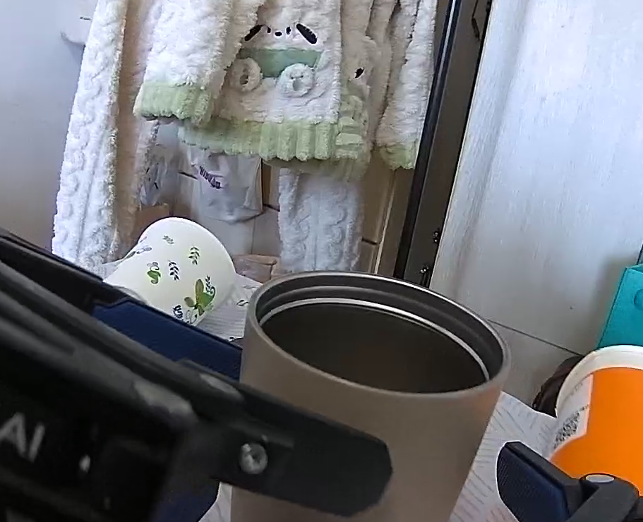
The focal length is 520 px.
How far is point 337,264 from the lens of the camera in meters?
1.051

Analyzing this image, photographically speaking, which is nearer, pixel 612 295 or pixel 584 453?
pixel 584 453

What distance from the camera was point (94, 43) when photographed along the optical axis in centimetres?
76.5

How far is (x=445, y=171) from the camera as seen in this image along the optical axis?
94.7cm

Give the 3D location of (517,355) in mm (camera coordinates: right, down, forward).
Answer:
(349, 164, 880)

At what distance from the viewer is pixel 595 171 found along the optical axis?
761 mm

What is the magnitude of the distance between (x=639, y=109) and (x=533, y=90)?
7.00 inches

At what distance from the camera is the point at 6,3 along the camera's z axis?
0.998 m

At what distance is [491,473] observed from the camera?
23.5 centimetres

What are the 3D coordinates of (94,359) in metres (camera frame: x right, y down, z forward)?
(-0.027, 0.011, 0.058)

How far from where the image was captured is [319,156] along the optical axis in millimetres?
708

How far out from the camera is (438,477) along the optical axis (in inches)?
4.80

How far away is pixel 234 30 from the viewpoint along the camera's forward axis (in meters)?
0.610

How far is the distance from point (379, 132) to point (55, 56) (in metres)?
0.895

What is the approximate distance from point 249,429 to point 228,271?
0.835 ft

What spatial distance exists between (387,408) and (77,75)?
4.631 ft

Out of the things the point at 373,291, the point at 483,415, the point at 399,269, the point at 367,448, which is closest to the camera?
the point at 367,448

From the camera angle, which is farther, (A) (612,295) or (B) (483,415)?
(A) (612,295)

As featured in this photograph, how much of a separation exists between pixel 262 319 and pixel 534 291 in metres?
0.798

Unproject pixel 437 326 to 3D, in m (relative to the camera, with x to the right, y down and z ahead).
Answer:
(0.037, 0.021, 0.166)

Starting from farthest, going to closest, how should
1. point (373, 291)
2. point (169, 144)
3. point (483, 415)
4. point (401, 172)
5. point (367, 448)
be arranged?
point (169, 144), point (401, 172), point (373, 291), point (483, 415), point (367, 448)

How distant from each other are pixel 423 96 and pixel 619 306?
462 millimetres
